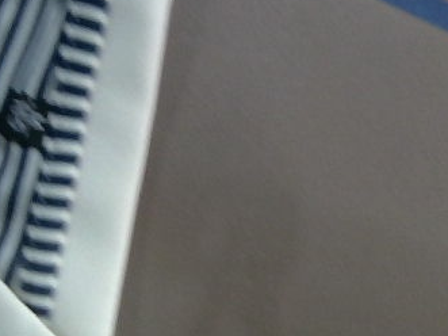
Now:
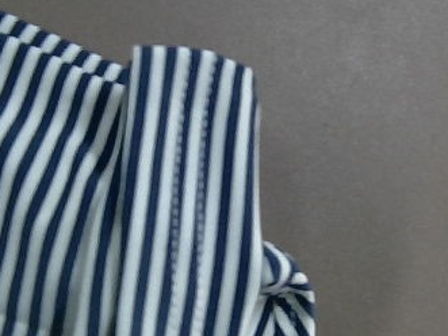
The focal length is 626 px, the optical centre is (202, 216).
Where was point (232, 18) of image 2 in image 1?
out of view
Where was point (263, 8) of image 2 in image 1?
out of view
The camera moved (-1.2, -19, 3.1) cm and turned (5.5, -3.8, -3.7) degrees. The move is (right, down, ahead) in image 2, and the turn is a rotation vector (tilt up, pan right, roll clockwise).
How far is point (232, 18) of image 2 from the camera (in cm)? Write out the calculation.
Match in image 1: out of view, so can't triangulate
Depth ~ 18.7 cm
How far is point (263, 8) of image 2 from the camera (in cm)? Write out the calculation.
Match in image 1: out of view, so can't triangulate
Depth ~ 18.9 cm
